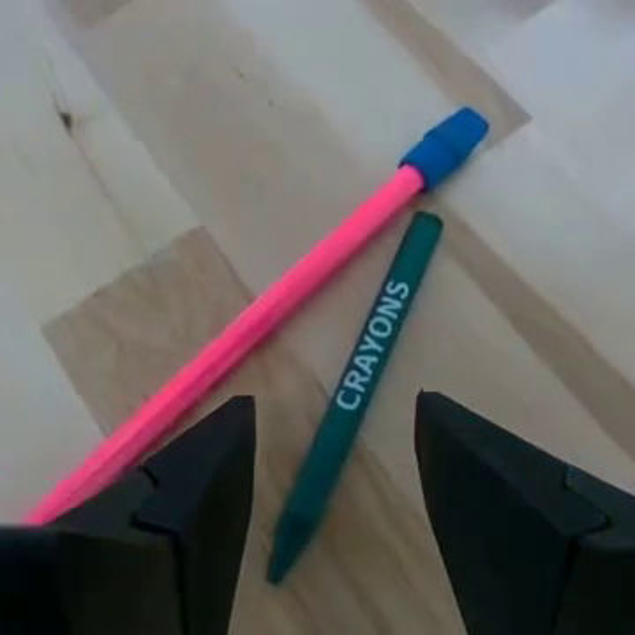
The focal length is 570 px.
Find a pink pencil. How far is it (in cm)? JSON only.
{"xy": [441, 152], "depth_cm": 13.9}
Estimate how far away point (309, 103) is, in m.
0.154
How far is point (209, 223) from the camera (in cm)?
14.4
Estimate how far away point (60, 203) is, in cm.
14.7
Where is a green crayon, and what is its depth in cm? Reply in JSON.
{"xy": [320, 473], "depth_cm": 11.8}
